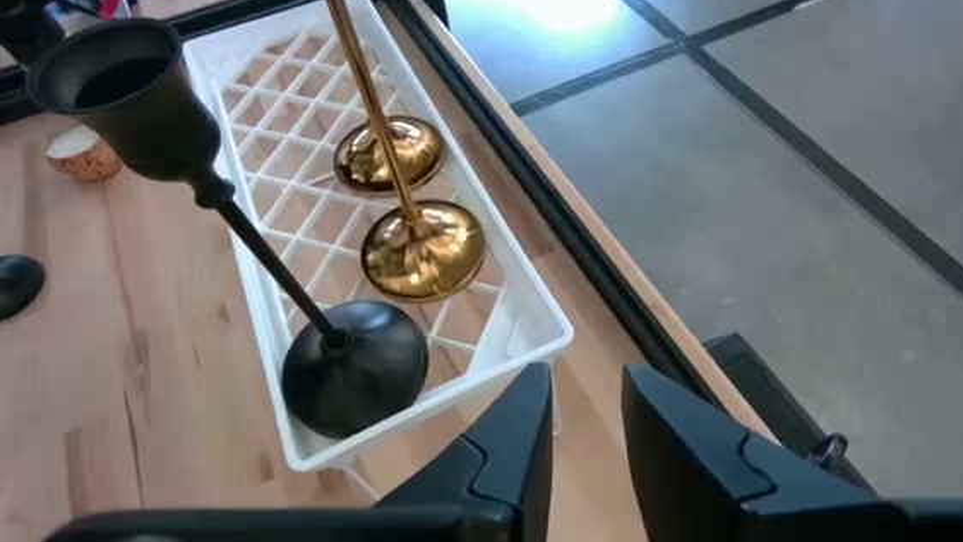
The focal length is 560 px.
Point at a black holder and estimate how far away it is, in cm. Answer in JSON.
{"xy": [108, 78], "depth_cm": 13.0}
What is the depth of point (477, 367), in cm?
26.4
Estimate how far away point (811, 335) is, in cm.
135.5
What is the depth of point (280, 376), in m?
0.259
